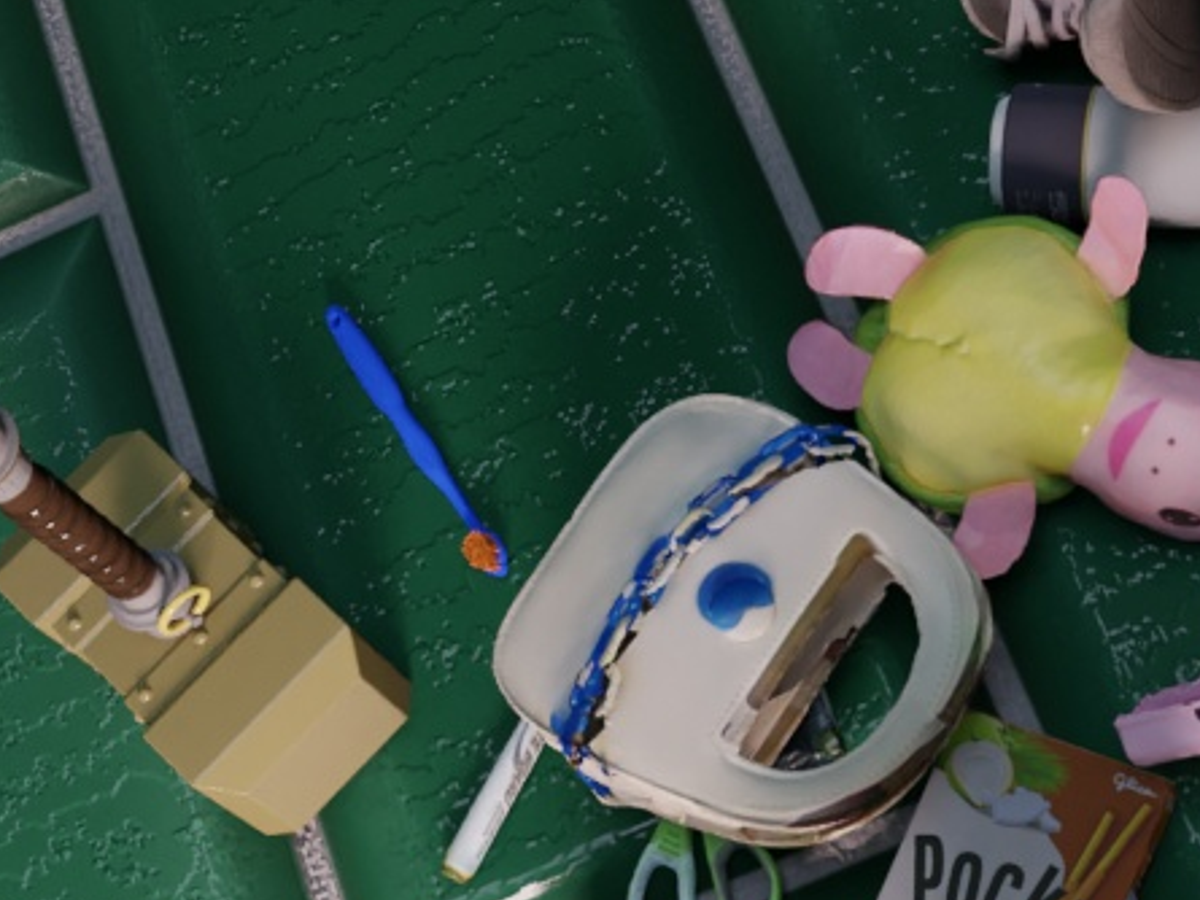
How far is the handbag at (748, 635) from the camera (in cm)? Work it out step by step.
Edge pixels: (493, 641), (991, 641)
Real size parallel to the image plane ≈ 22.0 cm
Size in pixels = 991 - 493 = 498 px
Focal length ≈ 2470 px
Distance from the camera = focal length × real size / size in pixels = 2470 × 22.0 / 498 = 109.1 cm
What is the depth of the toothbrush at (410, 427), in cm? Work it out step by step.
Edge pixels: (330, 305), (499, 576)
Real size parallel to the image plane ≈ 15.9 cm
Size in pixels = √((499 - 330)² + (576 - 305)²) = 319 px
Distance from the camera = focal length × real size / size in pixels = 2470 × 15.9 / 319 = 123.1 cm
